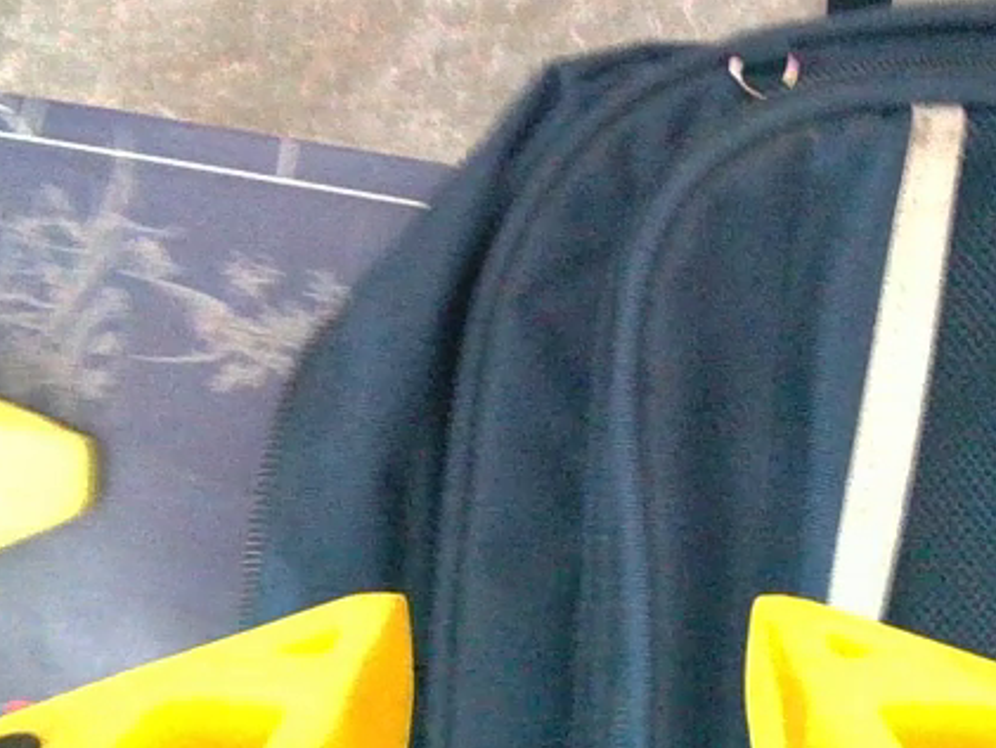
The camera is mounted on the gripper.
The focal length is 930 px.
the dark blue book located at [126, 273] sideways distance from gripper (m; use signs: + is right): -0.088
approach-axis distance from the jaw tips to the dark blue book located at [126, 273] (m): 0.094
